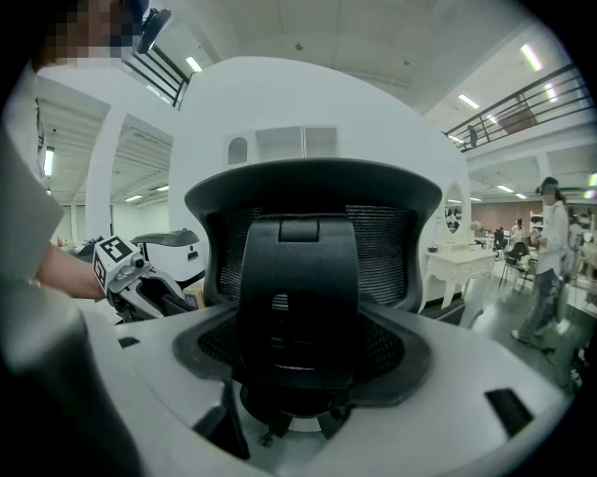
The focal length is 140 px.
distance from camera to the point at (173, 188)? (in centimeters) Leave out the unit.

135.3

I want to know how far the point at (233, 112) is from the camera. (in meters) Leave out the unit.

1.166

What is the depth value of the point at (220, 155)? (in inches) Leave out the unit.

48.5

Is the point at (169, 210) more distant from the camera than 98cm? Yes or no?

Yes

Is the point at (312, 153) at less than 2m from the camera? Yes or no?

Yes

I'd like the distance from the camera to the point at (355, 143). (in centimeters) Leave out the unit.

109.4

